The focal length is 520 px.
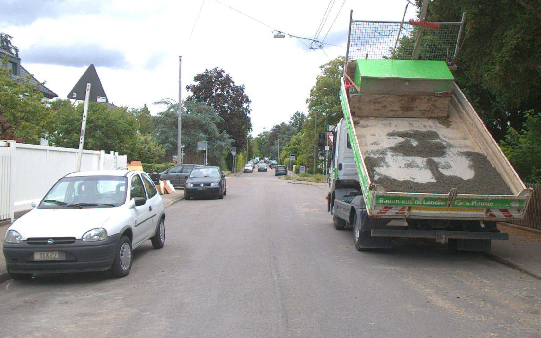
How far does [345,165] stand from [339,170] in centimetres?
20

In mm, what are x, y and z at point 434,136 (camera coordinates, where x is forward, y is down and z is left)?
(9980, -596, -3155)

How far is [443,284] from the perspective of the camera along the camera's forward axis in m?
6.83

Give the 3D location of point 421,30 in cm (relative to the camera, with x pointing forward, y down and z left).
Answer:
(1054, -270, -309)

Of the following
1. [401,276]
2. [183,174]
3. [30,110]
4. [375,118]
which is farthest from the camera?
[183,174]

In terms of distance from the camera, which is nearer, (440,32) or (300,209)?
(440,32)

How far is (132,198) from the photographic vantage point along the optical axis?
26.1 ft

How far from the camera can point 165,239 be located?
9.83m

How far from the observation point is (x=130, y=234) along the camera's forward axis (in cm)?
757

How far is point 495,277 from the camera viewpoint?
7.27 metres

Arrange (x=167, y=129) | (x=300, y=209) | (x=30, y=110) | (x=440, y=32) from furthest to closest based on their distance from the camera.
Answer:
(x=167, y=129), (x=30, y=110), (x=300, y=209), (x=440, y=32)

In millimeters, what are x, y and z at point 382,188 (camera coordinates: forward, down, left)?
(7757, 278, -1668)

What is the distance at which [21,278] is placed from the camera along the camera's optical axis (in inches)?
278

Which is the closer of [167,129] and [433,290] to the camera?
[433,290]

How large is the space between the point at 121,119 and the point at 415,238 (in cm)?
1586

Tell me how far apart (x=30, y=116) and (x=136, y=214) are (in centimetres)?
1801

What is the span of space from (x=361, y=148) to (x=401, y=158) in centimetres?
96

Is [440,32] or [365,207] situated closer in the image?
[365,207]

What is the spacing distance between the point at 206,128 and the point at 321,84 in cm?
1717

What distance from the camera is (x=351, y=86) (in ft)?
35.0

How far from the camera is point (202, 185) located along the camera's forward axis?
890 inches

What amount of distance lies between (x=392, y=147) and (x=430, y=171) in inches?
35.1

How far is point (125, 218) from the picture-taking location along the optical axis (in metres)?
7.32
